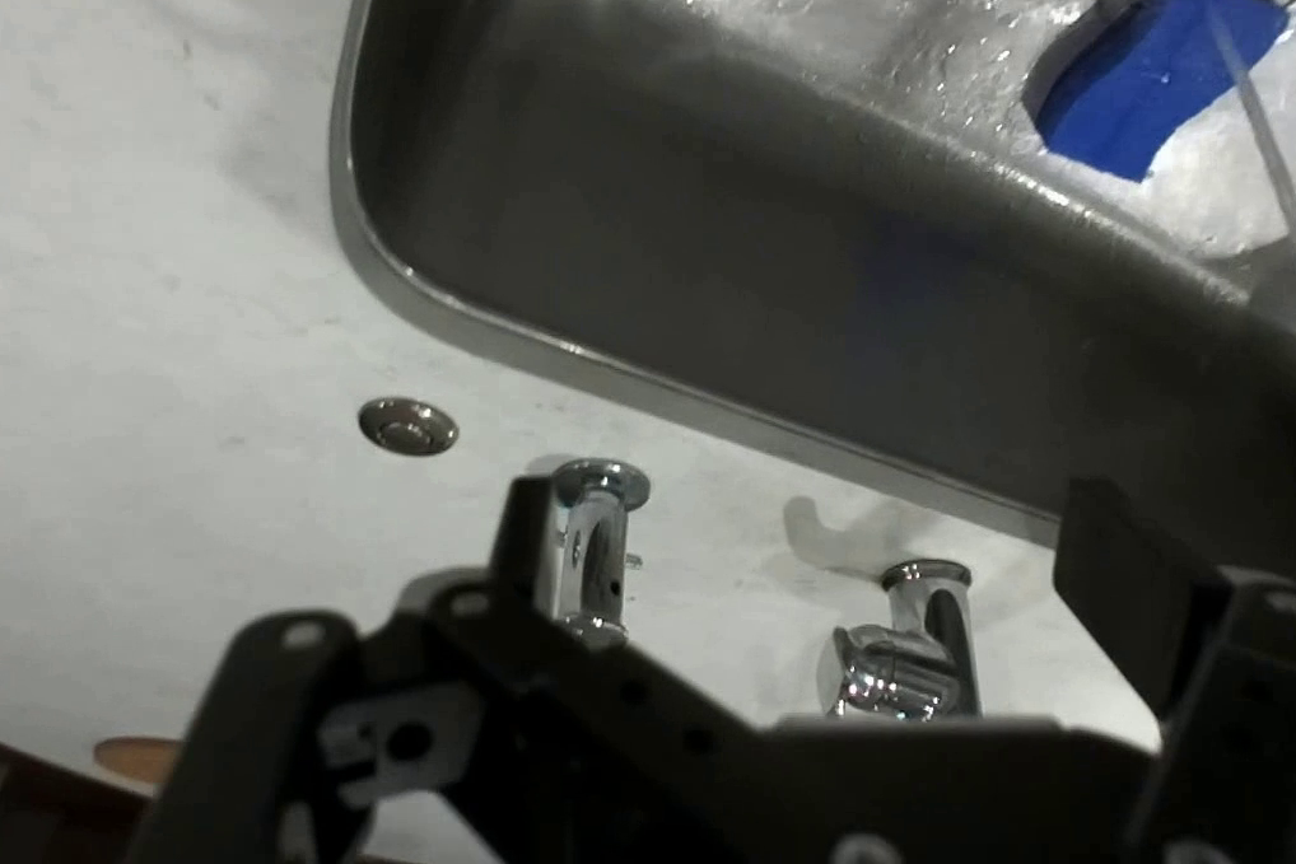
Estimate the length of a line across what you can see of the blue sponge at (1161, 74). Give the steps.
Real size ≈ 6.9 cm
Edges: (1112, 27), (1199, 111)
Size in pixels = sqrt((1199 - 1112)^2 + (111 - 27)^2) = 121 px
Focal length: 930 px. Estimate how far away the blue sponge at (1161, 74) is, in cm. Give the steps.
Distance from the camera = focal length * real size / size in pixels = 930 * 6.9 / 121 = 53.0 cm
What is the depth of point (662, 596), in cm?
58.4
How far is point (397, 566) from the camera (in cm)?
57.5
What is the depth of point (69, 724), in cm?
92.7
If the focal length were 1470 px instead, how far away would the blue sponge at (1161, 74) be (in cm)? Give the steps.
Distance from the camera = focal length * real size / size in pixels = 1470 * 6.9 / 121 = 83.8 cm
